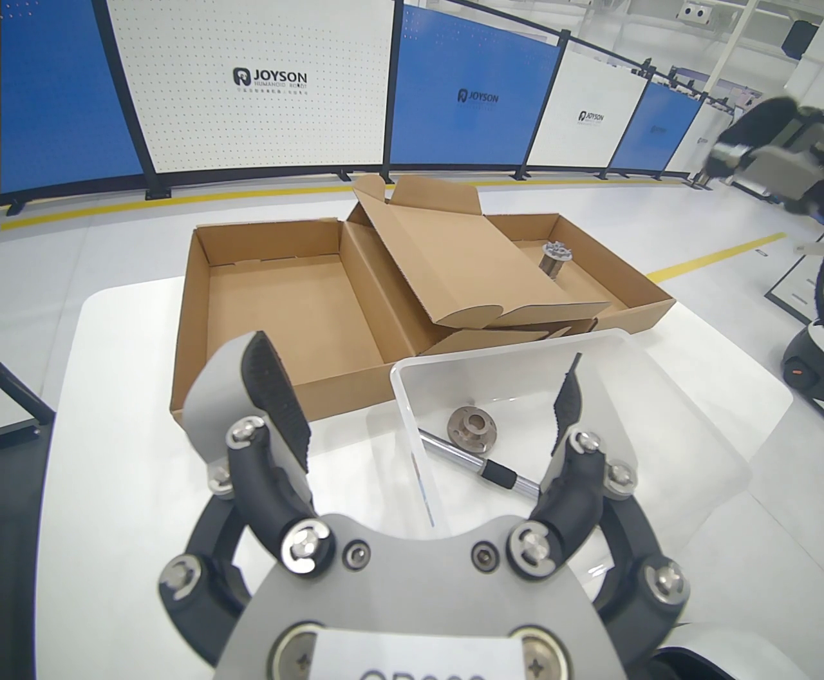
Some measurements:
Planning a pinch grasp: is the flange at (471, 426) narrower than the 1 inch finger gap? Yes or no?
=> No.
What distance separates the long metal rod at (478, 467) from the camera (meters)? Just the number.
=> 0.324
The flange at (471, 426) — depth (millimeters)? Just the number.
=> 344
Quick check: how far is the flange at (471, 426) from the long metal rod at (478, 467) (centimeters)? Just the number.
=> 4.4
